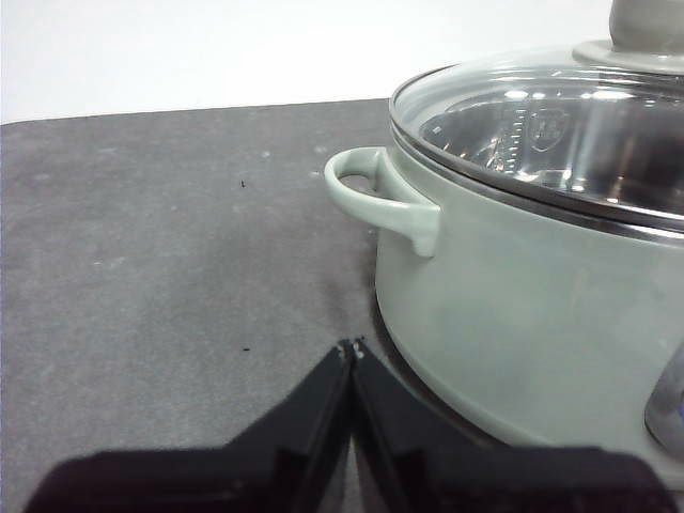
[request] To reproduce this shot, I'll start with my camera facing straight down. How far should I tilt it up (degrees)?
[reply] 56
